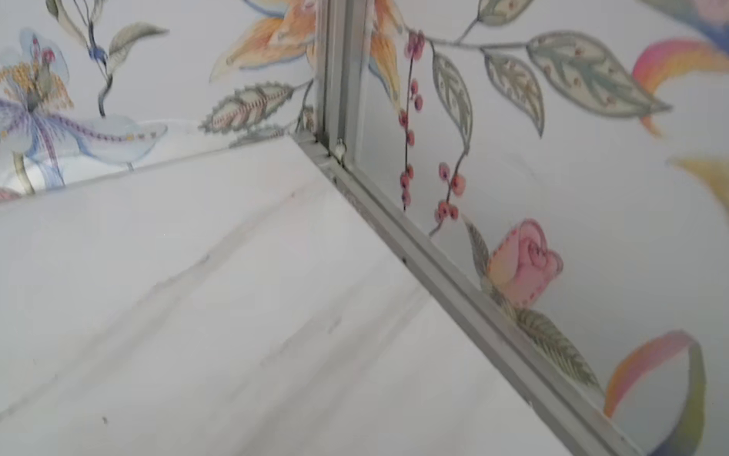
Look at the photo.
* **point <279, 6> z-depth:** 0.48 meters
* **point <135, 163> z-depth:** 0.48 meters
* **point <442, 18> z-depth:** 0.40 meters
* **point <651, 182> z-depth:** 0.30 meters
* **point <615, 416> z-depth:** 0.36 meters
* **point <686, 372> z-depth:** 0.31 meters
